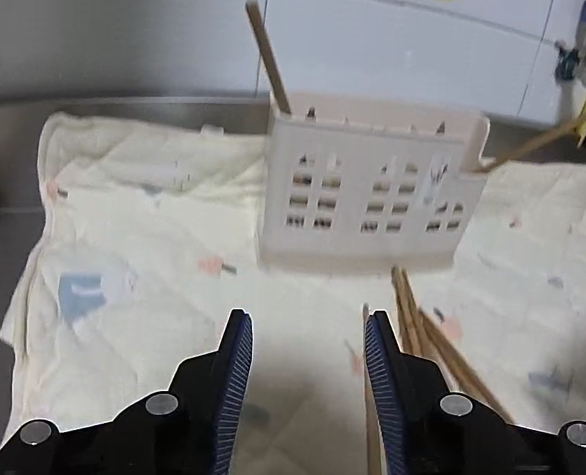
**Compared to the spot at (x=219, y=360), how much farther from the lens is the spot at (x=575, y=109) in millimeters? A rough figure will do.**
387 mm

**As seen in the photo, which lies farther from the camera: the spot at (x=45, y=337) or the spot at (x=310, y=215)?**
the spot at (x=310, y=215)

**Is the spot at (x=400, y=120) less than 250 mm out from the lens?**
no

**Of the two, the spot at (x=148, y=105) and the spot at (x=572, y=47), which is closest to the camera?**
the spot at (x=148, y=105)

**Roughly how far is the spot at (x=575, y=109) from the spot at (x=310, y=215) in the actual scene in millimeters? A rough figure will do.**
435 mm

